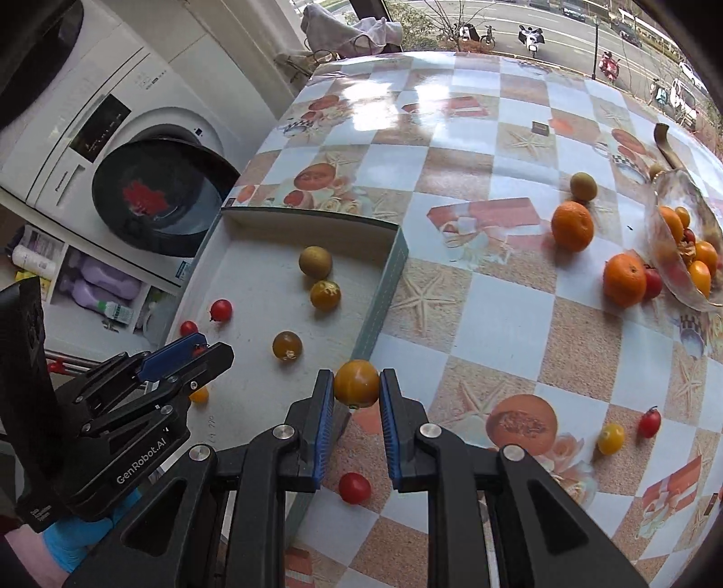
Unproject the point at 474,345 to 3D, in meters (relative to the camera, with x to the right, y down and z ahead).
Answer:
(0.082, 0.025, 0.176)

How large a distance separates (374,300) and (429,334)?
0.049 meters

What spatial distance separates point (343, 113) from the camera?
1.009 feet

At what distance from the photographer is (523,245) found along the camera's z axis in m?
0.181

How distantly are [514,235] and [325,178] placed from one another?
198 millimetres

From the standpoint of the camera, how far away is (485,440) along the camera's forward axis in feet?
0.505

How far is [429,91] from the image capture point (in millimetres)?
268

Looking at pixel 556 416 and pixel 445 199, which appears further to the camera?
pixel 445 199

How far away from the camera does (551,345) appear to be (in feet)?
0.508

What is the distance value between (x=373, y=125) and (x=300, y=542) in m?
0.433

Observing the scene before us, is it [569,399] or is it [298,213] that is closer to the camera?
[569,399]

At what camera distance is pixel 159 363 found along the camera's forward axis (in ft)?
0.509

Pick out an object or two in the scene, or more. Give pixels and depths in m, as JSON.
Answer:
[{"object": "checkered table", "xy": [488, 317], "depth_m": 0.178}, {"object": "orange-yellow tomato", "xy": [356, 382], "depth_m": 0.106}]

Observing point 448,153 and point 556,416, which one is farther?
point 448,153

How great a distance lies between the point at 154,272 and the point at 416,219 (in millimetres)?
948

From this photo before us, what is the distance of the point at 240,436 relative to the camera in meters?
0.212

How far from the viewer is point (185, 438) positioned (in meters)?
0.104

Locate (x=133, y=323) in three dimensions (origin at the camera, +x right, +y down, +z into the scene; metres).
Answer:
(-0.810, 0.053, 0.778)
